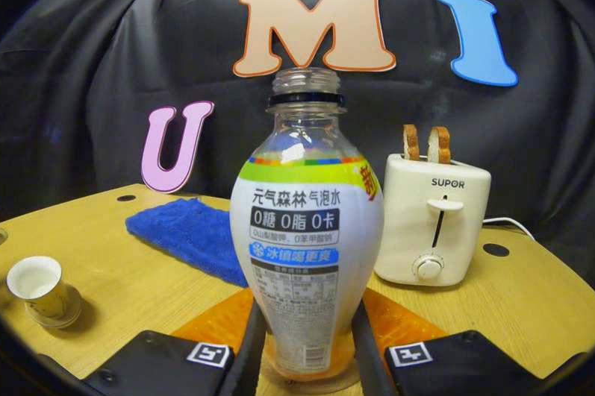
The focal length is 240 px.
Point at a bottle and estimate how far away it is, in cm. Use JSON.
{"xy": [307, 225], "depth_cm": 7.0}
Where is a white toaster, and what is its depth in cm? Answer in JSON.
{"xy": [433, 192], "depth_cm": 22.8}
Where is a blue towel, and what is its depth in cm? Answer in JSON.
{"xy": [184, 227], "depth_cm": 32.3}
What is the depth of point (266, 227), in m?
0.072
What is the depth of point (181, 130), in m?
0.614
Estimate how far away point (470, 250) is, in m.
0.230
